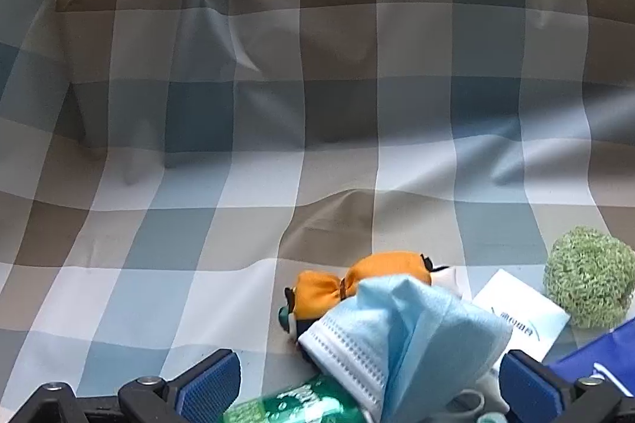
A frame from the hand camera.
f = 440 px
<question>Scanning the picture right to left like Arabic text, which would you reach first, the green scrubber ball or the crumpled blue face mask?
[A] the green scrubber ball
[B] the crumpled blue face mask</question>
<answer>[A]</answer>
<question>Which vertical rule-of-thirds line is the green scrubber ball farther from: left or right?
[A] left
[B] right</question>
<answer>[A]</answer>
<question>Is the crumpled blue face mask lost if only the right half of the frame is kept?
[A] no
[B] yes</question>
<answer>[A]</answer>
